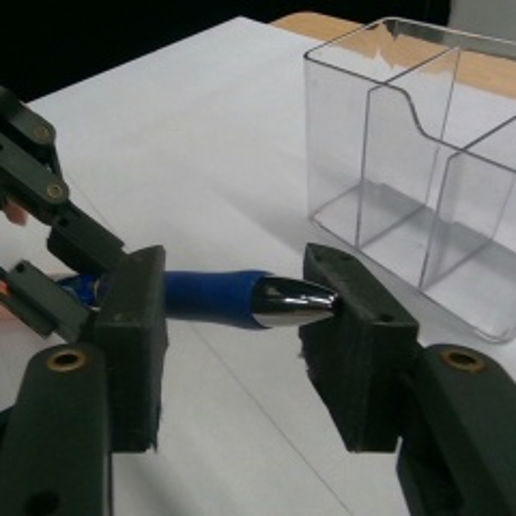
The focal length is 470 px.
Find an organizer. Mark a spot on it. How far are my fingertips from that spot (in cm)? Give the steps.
Where the fingertips would meet: at (229, 284), depth ≈ 11.2 cm
Organizer: at (450, 194), depth ≈ 18.6 cm
Ahead = object depth - fingertip depth = 18.6 - 11.2 = 7.4 cm
Right of the fingertips ≈ 9.4 cm
Down from the fingertips ≈ -3.2 cm
Distance = √(ahead² + right² + down²) = √(7.4² + 9.4² + (-3.2)²) = 12.4 cm
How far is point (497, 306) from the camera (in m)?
0.200
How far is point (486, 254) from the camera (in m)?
0.187
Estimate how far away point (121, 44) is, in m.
0.983
